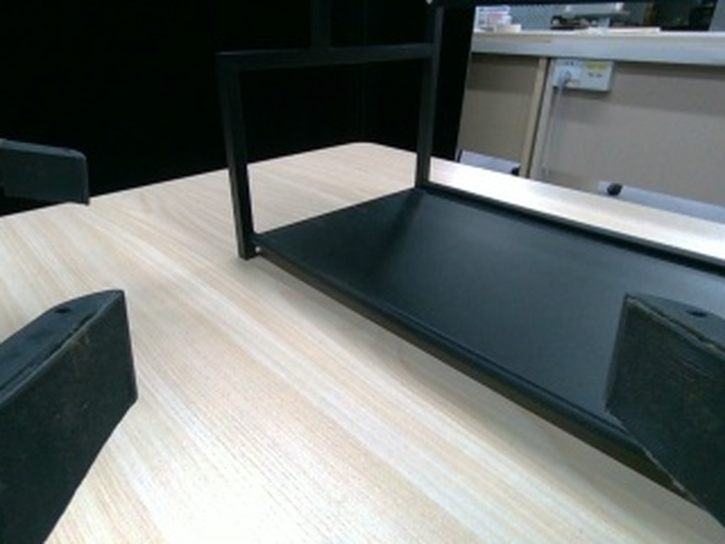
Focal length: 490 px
Looking at this photo, what's the depth of pixel (130,273)? 344 mm
Give me the range from the camera to pixel (517,282). 322 mm
From the camera, how far is pixel (46,252)? 369 mm
Pick the farther one: pixel (182,259) or pixel (696,46). Pixel (696,46)
How much distance separates the camera from pixel (479,325)? 276 mm
I want to know how far pixel (155,372) is from the camera. 249 mm
how far is pixel (130,273) from pixel (46,252) in real life 87 mm
How far is pixel (517,282) to pixel (479,325)? 63 mm
